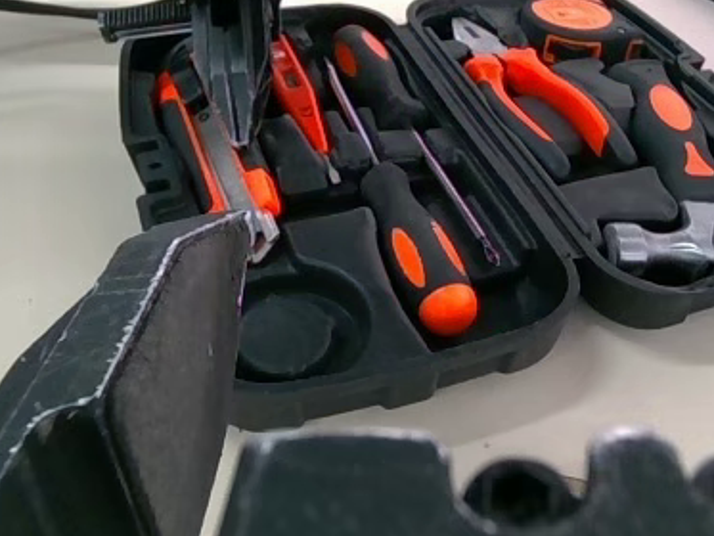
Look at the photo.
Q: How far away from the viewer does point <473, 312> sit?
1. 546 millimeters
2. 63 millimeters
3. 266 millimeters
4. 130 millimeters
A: 3.
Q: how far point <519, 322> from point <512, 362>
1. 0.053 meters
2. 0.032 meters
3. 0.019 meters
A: 3.
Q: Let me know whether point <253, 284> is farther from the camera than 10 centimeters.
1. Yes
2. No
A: 1.
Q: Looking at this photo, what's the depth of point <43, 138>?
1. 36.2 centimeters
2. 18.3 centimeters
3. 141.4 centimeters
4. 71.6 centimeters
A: 1.
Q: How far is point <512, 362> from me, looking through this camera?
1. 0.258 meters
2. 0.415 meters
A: 1.
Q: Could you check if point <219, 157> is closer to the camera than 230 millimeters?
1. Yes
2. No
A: 2.
